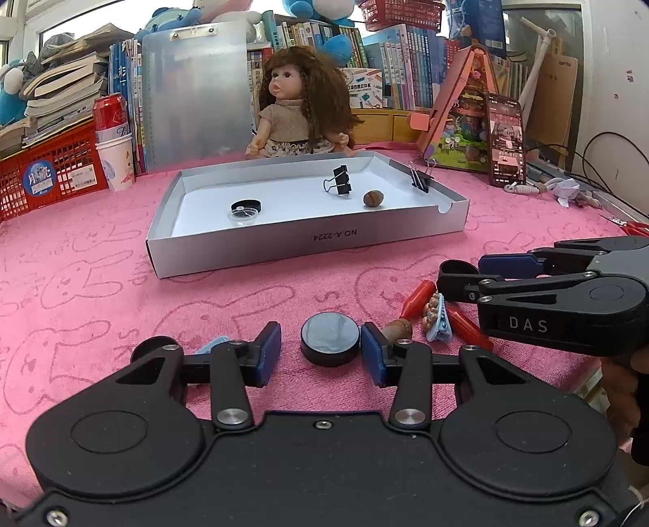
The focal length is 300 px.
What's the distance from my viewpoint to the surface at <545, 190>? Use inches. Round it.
Around 16 inches.
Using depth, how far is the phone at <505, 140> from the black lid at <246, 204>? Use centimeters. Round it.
I get 44 centimeters.
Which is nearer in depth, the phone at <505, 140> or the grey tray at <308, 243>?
It's the grey tray.
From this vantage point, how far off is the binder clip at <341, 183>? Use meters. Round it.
Approximately 0.37 meters.
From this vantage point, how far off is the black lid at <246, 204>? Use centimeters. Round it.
The black lid at <246, 204> sits about 34 centimeters away.
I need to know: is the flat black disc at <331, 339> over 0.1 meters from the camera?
Yes
